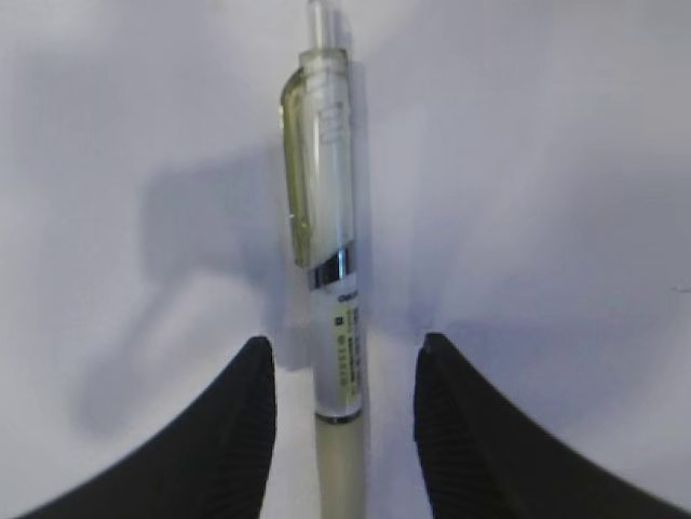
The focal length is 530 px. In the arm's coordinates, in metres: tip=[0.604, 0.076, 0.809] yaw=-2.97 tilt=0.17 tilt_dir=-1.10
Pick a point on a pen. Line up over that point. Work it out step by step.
Pen: pixel (315, 97)
Going straight down, the gripper lands at: (342, 344)
Offset right in the picture ≈ -0.006 m
Offset up in the picture ≈ 0.056 m
Picture right, in the arm's axes = (cos(yaw), sin(yaw)) = (cos(-2.97), sin(-2.97)) = (-0.985, -0.171)
Picture up, in the arm's axes = (-sin(yaw), cos(yaw)) = (0.171, -0.985)
Move = offset right · picture right + offset up · picture up = -0.006 · (-0.985, -0.171) + 0.056 · (0.171, -0.985) = (0.015, -0.054) m
Goal = tip + move = (0.604, 0.076) + (0.015, -0.054) = (0.619, 0.022) m
Distance to move = √(0.015² + (-0.054)²) = 0.056 m
Lined up before the move (within 0.02 m)? 0.056 ≥ 0.02, so no
